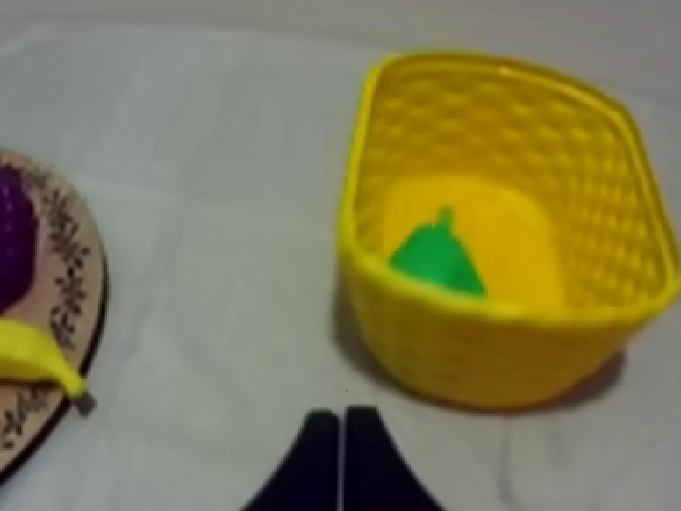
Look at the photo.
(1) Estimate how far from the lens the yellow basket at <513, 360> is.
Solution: Its depth is about 322 mm.
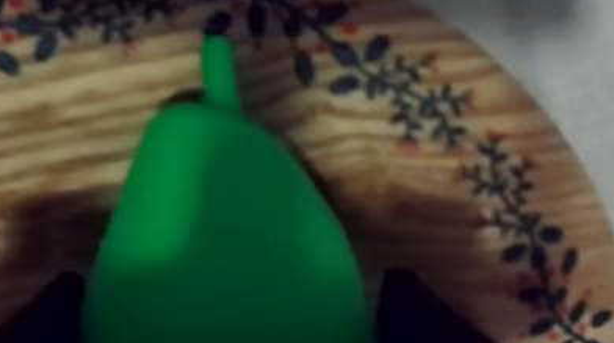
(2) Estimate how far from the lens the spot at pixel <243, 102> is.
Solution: Its depth is about 141 mm.
